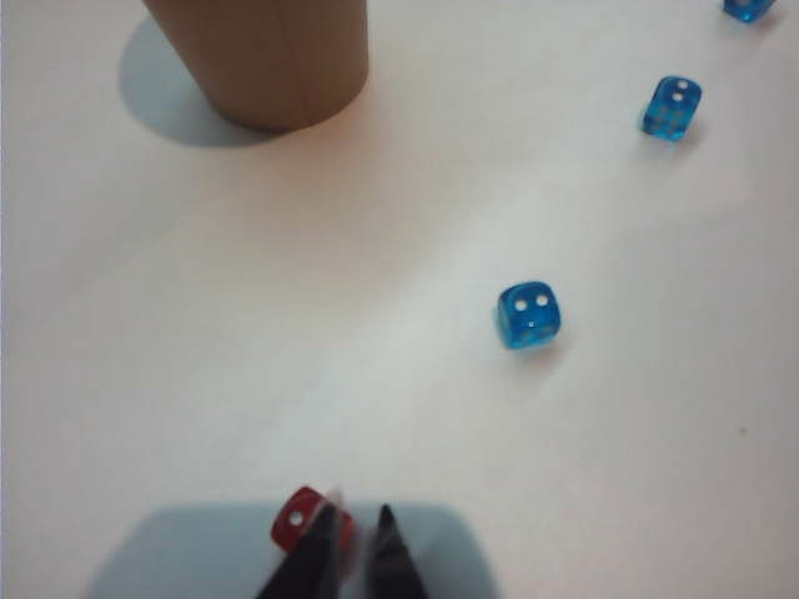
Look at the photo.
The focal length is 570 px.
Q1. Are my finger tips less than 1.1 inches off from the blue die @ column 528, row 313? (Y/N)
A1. N

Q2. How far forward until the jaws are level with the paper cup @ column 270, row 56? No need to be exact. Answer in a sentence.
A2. The remaining forward travel before the fingers are even with the paper cup @ column 270, row 56 is 0.09 metres.

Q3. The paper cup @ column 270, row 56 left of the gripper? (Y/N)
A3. Y

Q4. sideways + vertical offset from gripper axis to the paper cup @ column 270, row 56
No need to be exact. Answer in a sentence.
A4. The in-plane displacement from the gripper axis to the paper cup @ column 270, row 56 amounts to 0.03 metres left and 0.06 metres up.

